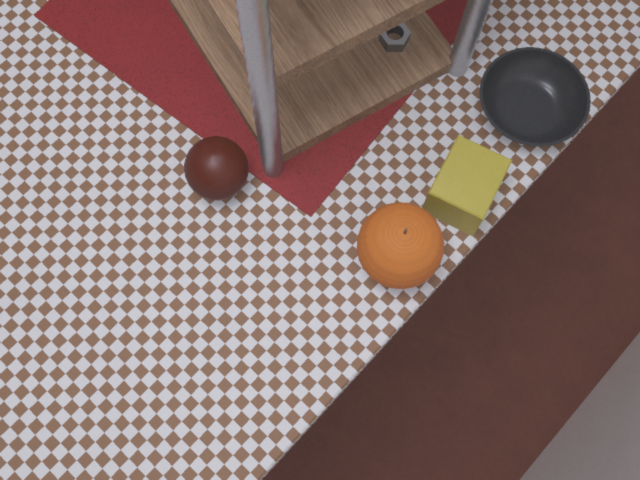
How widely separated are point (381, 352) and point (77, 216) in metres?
0.824

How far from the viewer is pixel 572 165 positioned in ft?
4.985

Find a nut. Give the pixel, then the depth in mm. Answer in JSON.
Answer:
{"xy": [395, 44], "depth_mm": 703}

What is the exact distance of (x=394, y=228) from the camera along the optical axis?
2.005 feet

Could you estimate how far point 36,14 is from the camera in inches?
29.34

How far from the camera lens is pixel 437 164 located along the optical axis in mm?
702

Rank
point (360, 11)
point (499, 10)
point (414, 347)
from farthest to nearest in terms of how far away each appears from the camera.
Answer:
point (414, 347), point (499, 10), point (360, 11)

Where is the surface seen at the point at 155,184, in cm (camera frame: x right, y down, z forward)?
(-15.1, -5.1, 69.4)

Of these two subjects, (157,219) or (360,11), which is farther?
(157,219)

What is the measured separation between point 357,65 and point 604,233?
938 mm

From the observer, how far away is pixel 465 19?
0.646 meters

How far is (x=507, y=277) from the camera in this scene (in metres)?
1.447

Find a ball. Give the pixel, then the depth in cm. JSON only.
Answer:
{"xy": [216, 168], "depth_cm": 63.8}

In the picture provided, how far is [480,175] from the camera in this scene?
0.647 m

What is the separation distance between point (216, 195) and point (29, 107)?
0.216 meters

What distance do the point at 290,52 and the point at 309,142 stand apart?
0.466 ft

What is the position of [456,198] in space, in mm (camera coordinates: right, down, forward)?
(116, -35, 640)

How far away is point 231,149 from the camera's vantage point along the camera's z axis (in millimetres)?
647

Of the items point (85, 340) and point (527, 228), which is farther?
point (527, 228)
